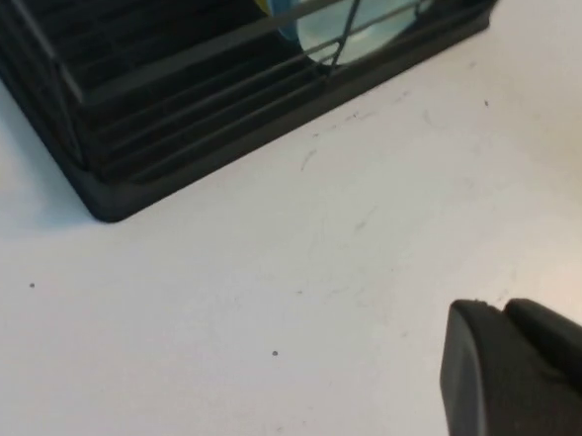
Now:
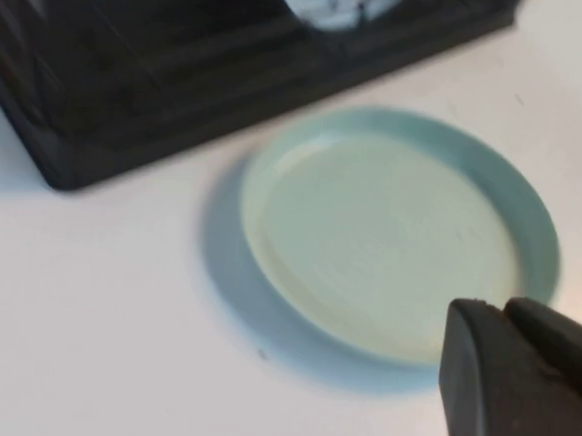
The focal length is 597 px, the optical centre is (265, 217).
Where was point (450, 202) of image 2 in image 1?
[425, 207]
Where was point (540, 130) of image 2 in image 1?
[505, 132]
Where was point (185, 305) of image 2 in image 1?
[212, 314]
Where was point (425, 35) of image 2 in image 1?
[404, 47]
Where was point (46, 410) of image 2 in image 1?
[116, 405]
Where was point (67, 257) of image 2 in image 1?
[115, 279]
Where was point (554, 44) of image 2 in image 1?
[522, 42]
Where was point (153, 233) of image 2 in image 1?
[182, 253]
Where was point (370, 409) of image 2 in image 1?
[361, 389]
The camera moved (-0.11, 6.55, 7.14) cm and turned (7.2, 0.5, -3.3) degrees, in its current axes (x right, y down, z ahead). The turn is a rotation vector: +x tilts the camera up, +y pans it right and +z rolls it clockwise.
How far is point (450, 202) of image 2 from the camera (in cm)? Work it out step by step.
Same point in image 1: (425, 207)
Lens distortion: small
With the camera's turn undone = (425, 207) rotated by (-7.2, -0.5, 3.3) degrees = (419, 291)
Shift in y = 291 − 202 = 89 px
Pixels from centre = 291 − 217 = 74 px
Depth = (focal length × move down − pixels from centre × move ahead) ÷ shift = (597 × 6.55 − 74 × 7.14) ÷ 89 = (3910.35 − 528.36) ÷ 89 = 3381.99 ÷ 89 = 38.0 cm
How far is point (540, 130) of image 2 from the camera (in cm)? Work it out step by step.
Same point in image 1: (505, 132)
Lens distortion: small
With the camera's turn undone = (505, 132) rotated by (-7.2, -0.5, 3.3) degrees = (499, 221)
Shift in y = 221 − 130 = 91 px
Pixels from centre = 221 − 217 = 4 px
Depth = (focal length × move down − pixels from centre × move ahead) ÷ shift = (597 × 6.55 − 4 × 7.14) ÷ 91 = (3910.35 − 28.56) ÷ 91 = 3881.79 ÷ 91 = 42.7 cm
